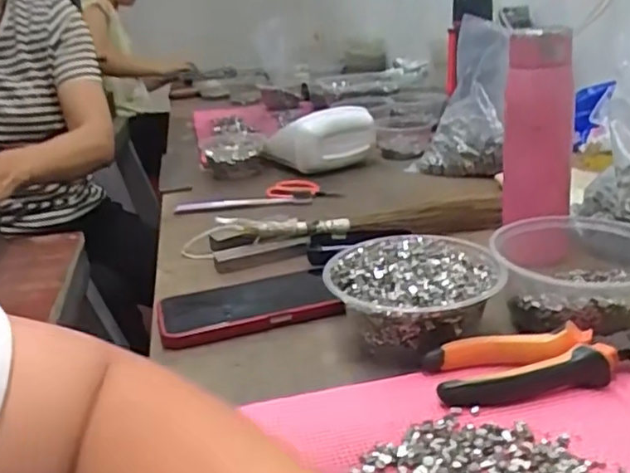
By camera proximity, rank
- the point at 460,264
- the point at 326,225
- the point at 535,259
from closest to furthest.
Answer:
the point at 460,264 → the point at 535,259 → the point at 326,225

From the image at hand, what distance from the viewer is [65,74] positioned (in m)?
1.074

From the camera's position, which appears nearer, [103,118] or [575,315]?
[575,315]

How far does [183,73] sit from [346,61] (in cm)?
59.5

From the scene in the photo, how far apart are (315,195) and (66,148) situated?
431 mm

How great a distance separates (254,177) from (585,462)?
29.37 inches

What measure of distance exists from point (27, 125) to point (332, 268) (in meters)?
0.805

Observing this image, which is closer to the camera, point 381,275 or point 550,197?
point 381,275

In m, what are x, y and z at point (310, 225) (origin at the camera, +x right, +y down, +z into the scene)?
(-0.005, -0.012, 0.687)

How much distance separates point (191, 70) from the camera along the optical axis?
2.135 meters

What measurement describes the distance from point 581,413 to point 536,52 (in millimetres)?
323

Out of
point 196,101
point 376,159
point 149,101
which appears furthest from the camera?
point 149,101

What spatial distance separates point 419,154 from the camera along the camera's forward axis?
1.006m

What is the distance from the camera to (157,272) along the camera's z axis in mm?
661

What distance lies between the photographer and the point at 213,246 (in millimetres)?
687

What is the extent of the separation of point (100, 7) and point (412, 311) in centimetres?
205.1

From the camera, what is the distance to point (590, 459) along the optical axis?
1.118 ft

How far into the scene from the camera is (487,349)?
42.7 cm

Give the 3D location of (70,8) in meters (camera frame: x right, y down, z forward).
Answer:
(-0.440, -0.410, 1.132)

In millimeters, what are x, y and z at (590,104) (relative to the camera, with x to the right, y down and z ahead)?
(360, -173, 813)

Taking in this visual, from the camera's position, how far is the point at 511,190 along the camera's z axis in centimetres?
61.4

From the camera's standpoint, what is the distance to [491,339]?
0.430 metres

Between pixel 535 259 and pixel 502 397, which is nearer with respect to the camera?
pixel 502 397
